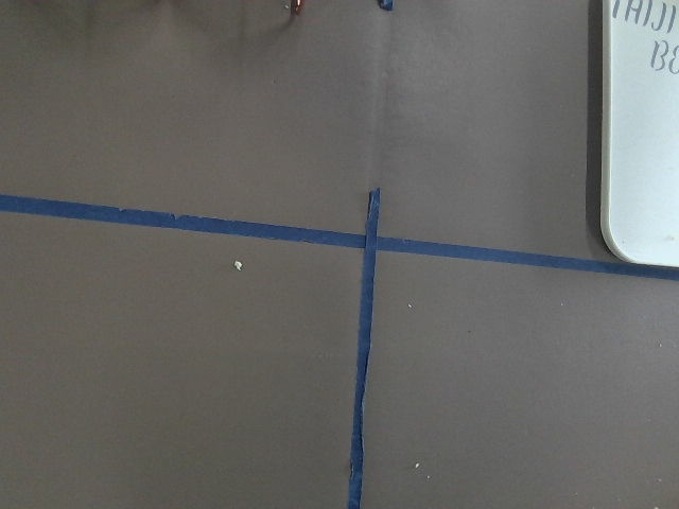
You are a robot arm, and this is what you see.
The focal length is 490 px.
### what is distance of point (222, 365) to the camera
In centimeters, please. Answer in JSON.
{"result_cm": 31.8}

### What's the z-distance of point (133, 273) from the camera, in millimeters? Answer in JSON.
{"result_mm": 305}

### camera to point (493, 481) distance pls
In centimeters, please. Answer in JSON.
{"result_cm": 37.3}

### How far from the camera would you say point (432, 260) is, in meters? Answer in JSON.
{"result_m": 0.367}

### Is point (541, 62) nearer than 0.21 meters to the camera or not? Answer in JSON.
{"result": false}

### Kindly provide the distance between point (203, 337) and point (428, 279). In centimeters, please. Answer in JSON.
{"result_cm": 16.4}

